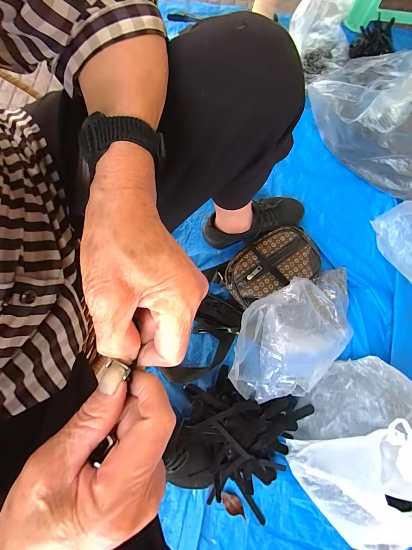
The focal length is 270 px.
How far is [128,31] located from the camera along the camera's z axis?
176 millimetres

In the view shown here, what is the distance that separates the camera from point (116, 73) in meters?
0.18

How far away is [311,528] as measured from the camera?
595 millimetres

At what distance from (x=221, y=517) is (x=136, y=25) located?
2.565ft

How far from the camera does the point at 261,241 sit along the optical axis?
597mm

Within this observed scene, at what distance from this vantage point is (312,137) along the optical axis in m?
0.66

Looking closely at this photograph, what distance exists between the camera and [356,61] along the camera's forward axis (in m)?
0.58

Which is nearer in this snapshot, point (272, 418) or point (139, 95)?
point (139, 95)

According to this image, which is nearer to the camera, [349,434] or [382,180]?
[349,434]

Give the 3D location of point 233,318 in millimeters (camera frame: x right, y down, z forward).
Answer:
(67, 86, 624)

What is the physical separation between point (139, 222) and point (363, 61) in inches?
30.74

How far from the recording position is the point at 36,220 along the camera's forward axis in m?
0.25

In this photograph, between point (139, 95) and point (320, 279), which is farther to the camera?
point (320, 279)

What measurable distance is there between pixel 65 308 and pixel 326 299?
0.45 meters

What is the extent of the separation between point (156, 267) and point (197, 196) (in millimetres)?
192

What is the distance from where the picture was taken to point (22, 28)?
163 millimetres

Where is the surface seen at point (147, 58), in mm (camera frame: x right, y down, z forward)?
(-45, -168, 186)

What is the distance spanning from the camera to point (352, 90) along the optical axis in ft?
1.77

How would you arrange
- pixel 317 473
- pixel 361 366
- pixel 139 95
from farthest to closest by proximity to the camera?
pixel 361 366, pixel 317 473, pixel 139 95

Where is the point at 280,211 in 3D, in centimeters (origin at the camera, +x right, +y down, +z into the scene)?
(18.5, -16.4, 63.2)

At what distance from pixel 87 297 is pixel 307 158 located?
2.234 feet

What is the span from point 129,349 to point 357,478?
19.47 inches

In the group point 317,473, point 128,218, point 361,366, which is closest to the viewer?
point 128,218
